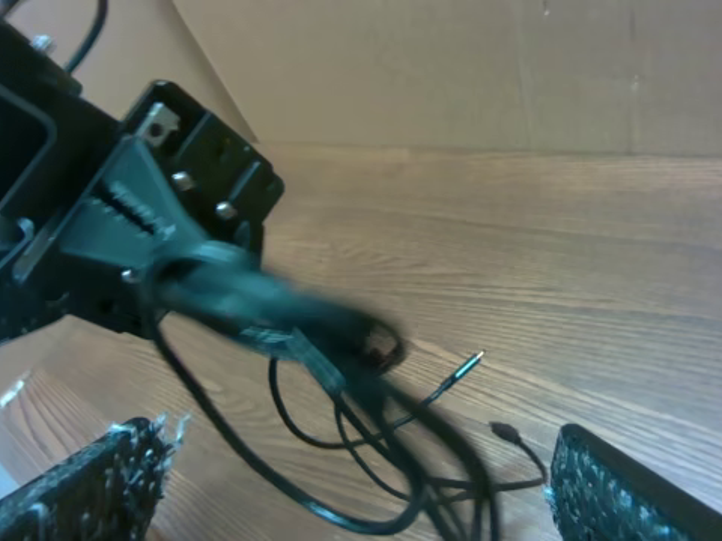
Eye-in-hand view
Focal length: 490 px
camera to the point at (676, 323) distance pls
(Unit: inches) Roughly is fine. approx. 20 in
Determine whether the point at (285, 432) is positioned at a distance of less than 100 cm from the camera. yes
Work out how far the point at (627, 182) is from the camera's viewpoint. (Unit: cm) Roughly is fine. approx. 67 cm
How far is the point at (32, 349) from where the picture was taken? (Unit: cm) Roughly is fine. approx. 93 cm
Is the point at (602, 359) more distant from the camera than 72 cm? no
